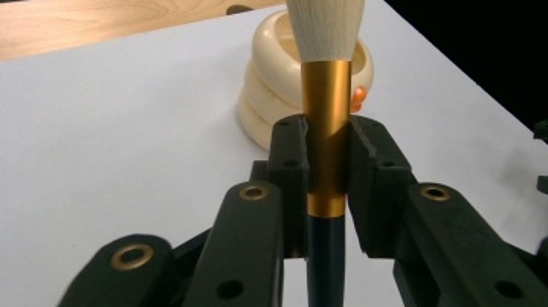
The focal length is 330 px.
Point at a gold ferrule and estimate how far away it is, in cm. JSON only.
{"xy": [325, 74], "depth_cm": 9.8}
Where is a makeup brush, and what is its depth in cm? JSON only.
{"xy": [325, 12], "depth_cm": 9.1}
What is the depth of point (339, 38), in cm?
9.5
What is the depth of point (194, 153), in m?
0.29
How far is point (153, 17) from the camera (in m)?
0.39
